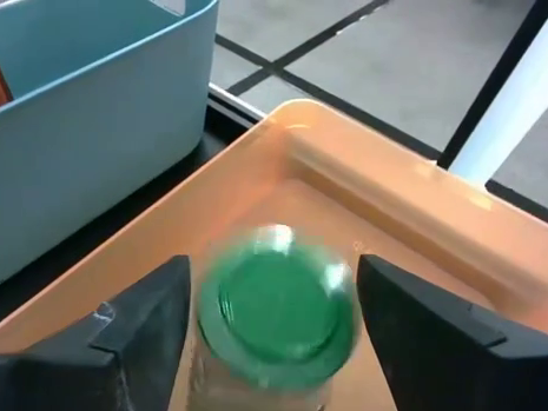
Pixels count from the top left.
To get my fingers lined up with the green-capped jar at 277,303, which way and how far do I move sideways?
0.2 cm to the left
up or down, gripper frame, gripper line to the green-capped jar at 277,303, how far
0.2 cm down
